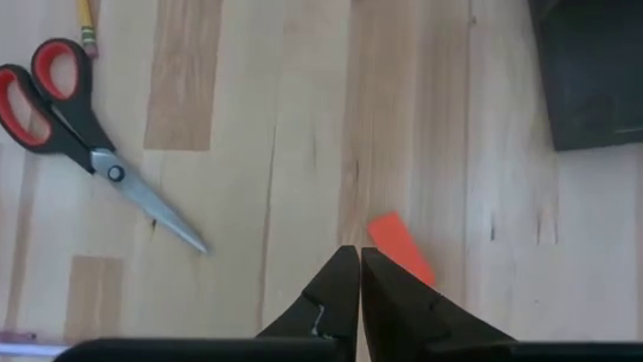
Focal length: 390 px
Checking: how far is the orange eraser at x=398, y=246 from my camera right now? No need to be exact. 228 millimetres.
Can you tell how far the spot at x=635, y=254 is from the camera? No need to be exact. 221 millimetres.
What's the camera's distance to the spot at x=14, y=60? No need to be exact. 278 millimetres.
Tell me the distance from the camera to the spot at x=450, y=240. No need to be exact. 232 millimetres.
What is the direct line distance between the spot at x=635, y=254 and the orange eraser at x=398, y=246? No need to be exact. 138 millimetres.
From this vantage point, how far off is the spot at x=280, y=172? No need to be exact. 248 millimetres.
